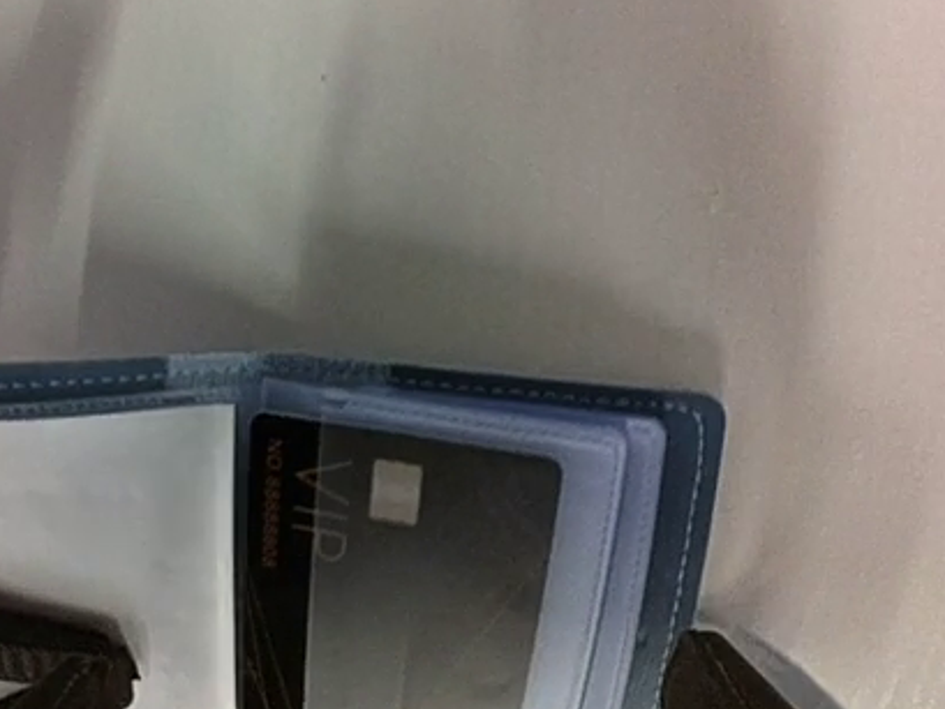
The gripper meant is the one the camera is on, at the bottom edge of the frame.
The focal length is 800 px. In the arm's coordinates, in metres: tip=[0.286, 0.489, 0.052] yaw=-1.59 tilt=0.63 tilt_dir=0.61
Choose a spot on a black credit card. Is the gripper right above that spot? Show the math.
Black credit card: pixel (398, 548)
Where the gripper would land: (466, 601)
Offset right in the picture ~ -0.012 m
Offset up in the picture ~ 0.010 m
Picture right, in the arm's axes = (cos(yaw), sin(yaw)) = (cos(-1.59), sin(-1.59)) = (-0.019, -1.000)
Picture up, in the arm's axes = (-sin(yaw), cos(yaw)) = (1.000, -0.019)
Move = offset right * picture right + offset up * picture up = -0.012 * (-0.019, -1.000) + 0.010 * (1.000, -0.019) = (0.010, 0.012) m
Goal = tip + move = (0.286, 0.489) + (0.010, 0.012) = (0.296, 0.501) m
Length of the move = sqrt(0.010**2 + 0.012**2) = 0.016 m
Lined up (within 0.02 m)? 0.016 < 0.02, so yes
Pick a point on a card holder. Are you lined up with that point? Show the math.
Card holder: pixel (643, 571)
Where the gripper would land: (466, 601)
Offset right in the picture ~ 0.030 m
Offset up in the picture ~ 0.006 m
Picture right, in the arm's axes = (cos(yaw), sin(yaw)) = (cos(-1.59), sin(-1.59)) = (-0.019, -1.000)
Picture up, in the arm's axes = (-sin(yaw), cos(yaw)) = (1.000, -0.019)
Move = offset right * picture right + offset up * picture up = 0.030 * (-0.019, -1.000) + 0.006 * (1.000, -0.019) = (0.005, -0.030) m
Goal = tip + move = (0.286, 0.489) + (0.005, -0.030) = (0.291, 0.459) m
Length of the move = sqrt(0.005**2 + (-0.030)**2) = 0.030 m
Lined up (within 0.02 m)? 0.030 >= 0.02, so no
